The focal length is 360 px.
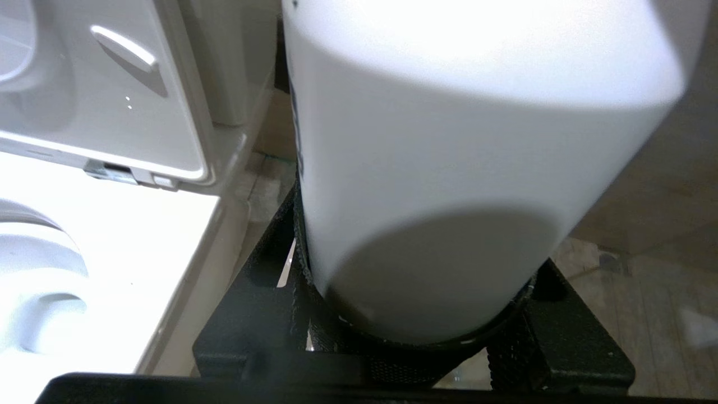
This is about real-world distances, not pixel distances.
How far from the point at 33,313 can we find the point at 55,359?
75mm

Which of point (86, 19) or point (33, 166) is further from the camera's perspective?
point (33, 166)

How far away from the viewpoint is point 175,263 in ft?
1.295

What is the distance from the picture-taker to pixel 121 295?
37.2cm

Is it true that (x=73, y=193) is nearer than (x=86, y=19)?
No

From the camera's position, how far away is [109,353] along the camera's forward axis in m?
0.346

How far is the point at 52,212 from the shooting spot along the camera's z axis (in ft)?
1.308

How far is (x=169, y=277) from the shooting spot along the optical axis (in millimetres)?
387

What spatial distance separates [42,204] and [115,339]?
0.600 ft

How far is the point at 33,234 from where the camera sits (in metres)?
0.439

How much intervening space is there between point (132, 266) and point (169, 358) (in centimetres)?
11.8

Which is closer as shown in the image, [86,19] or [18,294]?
[86,19]

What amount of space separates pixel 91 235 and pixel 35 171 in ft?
0.360

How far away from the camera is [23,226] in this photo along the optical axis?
1.439 ft

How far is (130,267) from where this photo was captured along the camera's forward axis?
15.16 inches

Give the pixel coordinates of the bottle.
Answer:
(471, 168)

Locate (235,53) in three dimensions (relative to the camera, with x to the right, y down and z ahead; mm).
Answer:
(-129, -153, 372)

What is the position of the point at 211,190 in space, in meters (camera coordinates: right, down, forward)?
(-0.181, -0.013, 0.438)
